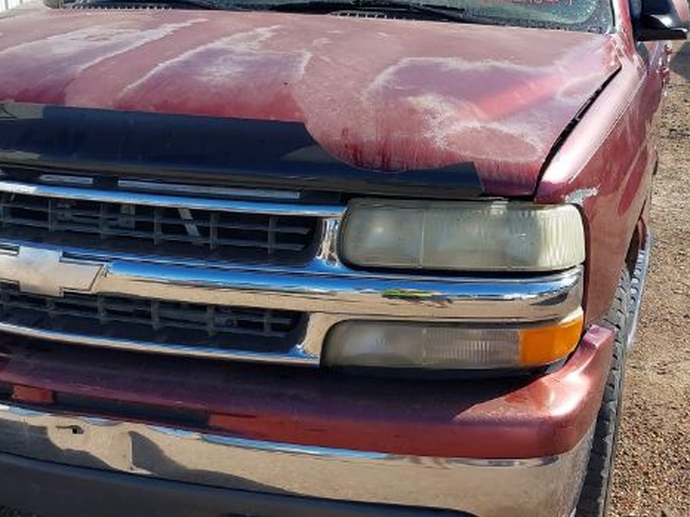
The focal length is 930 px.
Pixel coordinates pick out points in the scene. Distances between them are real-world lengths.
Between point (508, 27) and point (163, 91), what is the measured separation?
1.12 meters

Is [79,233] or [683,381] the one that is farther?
[683,381]

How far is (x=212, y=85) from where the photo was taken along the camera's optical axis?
6.12ft

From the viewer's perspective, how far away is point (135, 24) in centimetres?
246

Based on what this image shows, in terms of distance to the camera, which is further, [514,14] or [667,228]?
[667,228]

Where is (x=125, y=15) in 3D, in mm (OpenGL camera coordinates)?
(-636, 702, -2642)

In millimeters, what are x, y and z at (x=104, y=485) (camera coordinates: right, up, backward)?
(-474, -445, -1849)

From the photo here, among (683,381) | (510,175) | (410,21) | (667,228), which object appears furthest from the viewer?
(667,228)

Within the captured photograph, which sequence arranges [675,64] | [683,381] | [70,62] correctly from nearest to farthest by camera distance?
[70,62], [683,381], [675,64]

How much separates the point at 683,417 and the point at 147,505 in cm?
224

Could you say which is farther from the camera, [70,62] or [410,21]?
[410,21]

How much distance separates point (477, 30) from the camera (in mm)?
2468

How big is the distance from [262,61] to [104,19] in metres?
0.77

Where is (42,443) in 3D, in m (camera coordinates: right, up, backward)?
(-0.61, -0.37, -1.87)

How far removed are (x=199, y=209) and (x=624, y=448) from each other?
2.01 m

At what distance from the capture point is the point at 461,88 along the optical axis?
193cm

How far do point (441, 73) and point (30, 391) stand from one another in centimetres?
109

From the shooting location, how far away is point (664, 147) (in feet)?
29.6

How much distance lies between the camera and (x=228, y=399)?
69.0 inches

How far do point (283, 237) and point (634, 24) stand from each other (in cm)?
172

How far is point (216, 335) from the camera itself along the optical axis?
1827mm

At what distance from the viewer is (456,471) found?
170cm

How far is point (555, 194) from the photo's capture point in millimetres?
1698
